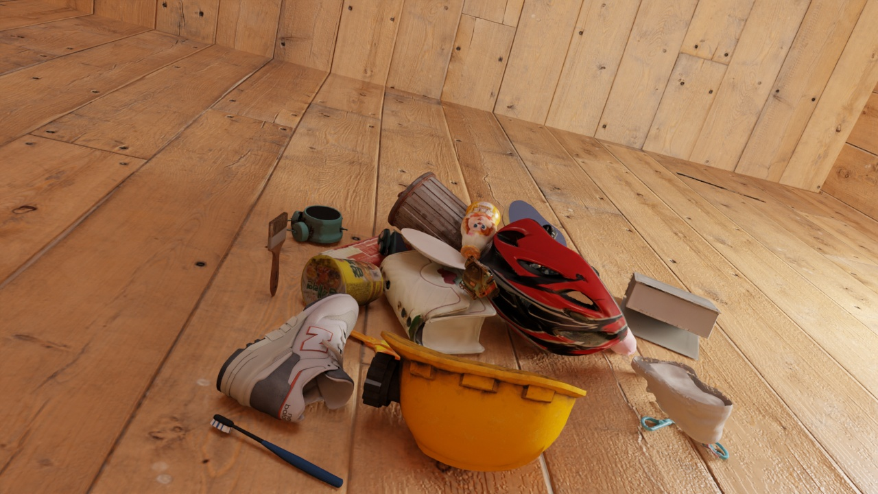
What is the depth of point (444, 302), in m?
0.982
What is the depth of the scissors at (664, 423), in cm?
94.7
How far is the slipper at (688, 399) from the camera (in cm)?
95.9
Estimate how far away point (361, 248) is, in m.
1.163
